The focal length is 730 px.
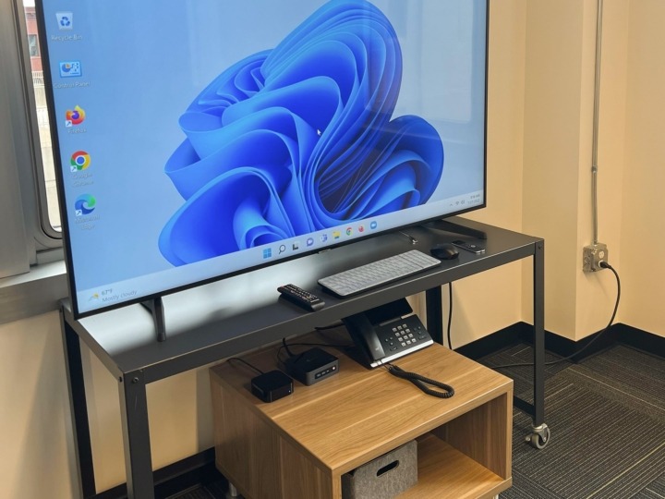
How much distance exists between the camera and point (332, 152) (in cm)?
198

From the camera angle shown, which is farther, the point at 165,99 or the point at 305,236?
the point at 305,236

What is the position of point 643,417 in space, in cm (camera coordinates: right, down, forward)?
(107, 58, 252)

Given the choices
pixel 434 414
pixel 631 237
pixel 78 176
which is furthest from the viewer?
pixel 631 237

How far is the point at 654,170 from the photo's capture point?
2.79m

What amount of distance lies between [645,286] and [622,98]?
29.5 inches

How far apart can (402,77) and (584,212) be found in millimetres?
1085

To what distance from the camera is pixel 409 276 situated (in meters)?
1.98

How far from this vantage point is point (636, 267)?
9.66ft

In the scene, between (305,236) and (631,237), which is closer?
(305,236)

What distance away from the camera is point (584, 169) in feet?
8.97

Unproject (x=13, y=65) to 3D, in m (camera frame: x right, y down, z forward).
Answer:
(-0.78, -0.45, 1.80)

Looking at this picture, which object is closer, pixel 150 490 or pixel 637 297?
pixel 150 490

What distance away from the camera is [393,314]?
2203 millimetres

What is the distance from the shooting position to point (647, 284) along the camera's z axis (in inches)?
115

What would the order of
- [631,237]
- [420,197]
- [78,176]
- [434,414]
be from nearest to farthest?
[78,176], [434,414], [420,197], [631,237]

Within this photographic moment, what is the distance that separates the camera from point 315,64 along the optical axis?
1.89 m

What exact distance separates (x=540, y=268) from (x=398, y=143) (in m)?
0.60

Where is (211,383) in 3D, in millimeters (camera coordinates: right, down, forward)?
(-357, 396, 2152)

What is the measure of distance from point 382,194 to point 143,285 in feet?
2.52

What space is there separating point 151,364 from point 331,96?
852 millimetres

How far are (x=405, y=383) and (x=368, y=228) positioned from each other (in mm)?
447

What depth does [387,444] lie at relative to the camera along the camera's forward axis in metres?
1.75
